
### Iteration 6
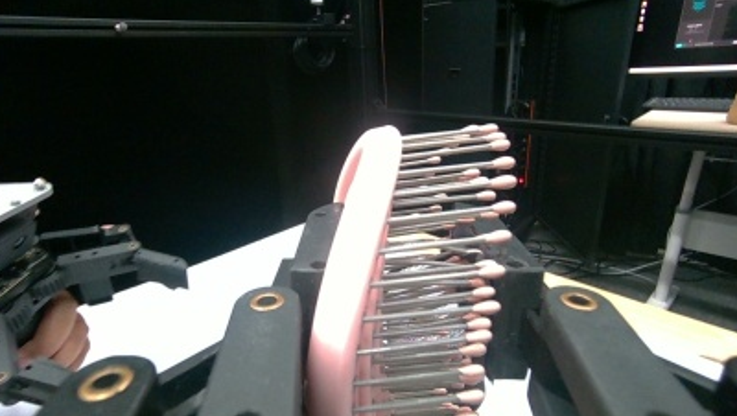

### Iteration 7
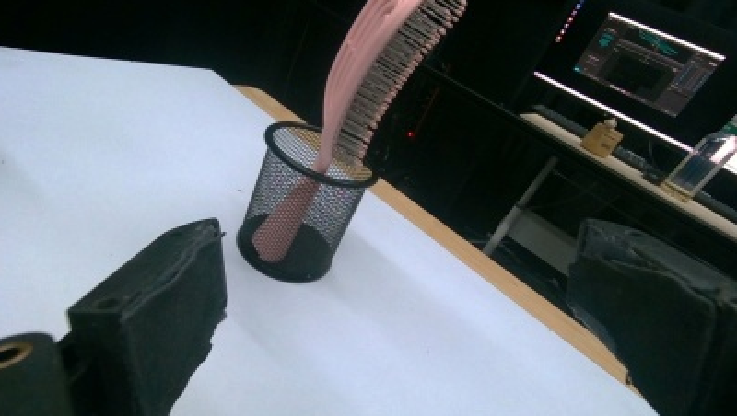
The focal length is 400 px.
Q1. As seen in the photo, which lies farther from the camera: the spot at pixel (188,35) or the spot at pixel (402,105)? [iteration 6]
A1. spot at pixel (402,105)

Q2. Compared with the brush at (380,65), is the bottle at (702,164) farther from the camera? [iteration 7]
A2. Yep.

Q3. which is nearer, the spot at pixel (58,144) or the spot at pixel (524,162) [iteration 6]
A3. spot at pixel (58,144)

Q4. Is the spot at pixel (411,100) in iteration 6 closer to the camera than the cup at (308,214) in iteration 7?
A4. Nope.

